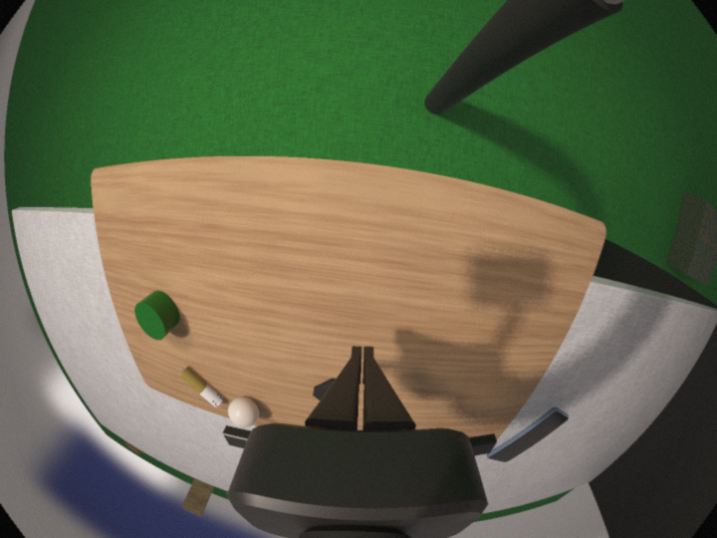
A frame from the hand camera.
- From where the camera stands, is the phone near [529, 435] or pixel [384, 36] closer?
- the phone near [529, 435]
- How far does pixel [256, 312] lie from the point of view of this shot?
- 24.1cm
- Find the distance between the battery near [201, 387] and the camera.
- 27.9cm
